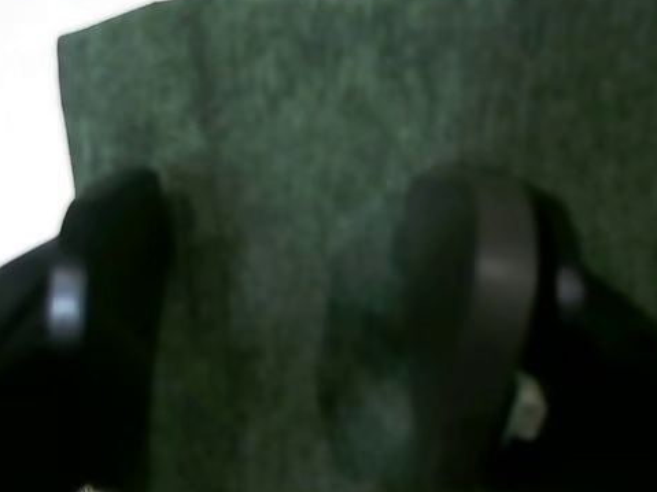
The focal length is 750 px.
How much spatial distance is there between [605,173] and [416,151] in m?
0.030

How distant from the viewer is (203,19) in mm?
123

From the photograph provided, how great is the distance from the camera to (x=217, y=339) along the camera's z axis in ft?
0.385

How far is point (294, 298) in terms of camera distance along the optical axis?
0.385ft

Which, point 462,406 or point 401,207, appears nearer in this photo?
point 462,406

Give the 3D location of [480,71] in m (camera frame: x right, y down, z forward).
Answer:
(0.024, -0.028, 0.120)

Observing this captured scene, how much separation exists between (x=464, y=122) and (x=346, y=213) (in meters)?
0.023

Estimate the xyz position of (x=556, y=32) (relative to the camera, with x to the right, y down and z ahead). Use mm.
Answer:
(37, -35, 123)

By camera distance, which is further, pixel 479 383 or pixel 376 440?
pixel 376 440

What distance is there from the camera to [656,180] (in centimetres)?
12.0

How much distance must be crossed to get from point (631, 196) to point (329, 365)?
0.179 feet

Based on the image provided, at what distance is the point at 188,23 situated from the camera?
0.402 ft

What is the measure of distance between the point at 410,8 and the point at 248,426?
7.2 centimetres

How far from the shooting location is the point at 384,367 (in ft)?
0.382

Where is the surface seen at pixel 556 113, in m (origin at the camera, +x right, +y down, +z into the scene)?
(0.036, -0.021, 0.120)

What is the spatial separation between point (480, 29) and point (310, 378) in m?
0.062

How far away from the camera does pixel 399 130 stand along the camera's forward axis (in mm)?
118

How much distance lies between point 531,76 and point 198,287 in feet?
0.206

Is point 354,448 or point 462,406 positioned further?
point 354,448

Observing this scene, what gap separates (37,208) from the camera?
0.125 m

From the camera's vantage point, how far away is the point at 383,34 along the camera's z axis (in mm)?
122
